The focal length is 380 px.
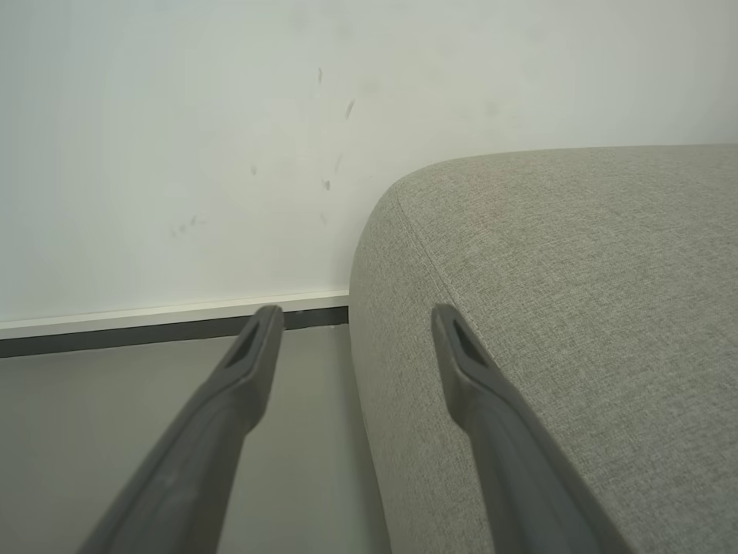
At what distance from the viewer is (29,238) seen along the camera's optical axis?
45.1 centimetres

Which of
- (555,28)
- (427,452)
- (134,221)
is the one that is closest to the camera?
(427,452)

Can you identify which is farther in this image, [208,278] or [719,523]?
[208,278]

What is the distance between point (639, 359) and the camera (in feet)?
0.496

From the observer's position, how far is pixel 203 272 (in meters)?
0.517

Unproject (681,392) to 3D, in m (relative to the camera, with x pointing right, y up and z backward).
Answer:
(0.122, -0.045, -0.137)

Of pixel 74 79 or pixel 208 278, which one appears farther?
pixel 208 278

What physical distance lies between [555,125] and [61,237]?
0.635m

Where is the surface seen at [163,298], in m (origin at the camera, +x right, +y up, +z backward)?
(-0.294, -0.030, -0.530)

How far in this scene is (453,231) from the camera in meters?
0.251

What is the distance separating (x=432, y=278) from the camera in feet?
0.774

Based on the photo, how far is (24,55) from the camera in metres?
0.353

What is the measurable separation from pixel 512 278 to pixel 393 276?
9.2 cm

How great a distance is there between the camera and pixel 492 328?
18.8 cm

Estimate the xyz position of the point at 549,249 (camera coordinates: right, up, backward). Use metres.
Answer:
(0.103, 0.016, -0.212)

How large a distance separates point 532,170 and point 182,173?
37.5 centimetres

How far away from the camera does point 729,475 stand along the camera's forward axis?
113 millimetres

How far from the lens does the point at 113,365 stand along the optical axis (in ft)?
1.783

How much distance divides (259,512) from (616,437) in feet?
1.295

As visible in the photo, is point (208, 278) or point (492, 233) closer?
point (492, 233)

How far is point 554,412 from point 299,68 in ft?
1.310

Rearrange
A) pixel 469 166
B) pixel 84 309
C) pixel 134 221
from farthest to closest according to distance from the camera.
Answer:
pixel 84 309, pixel 134 221, pixel 469 166
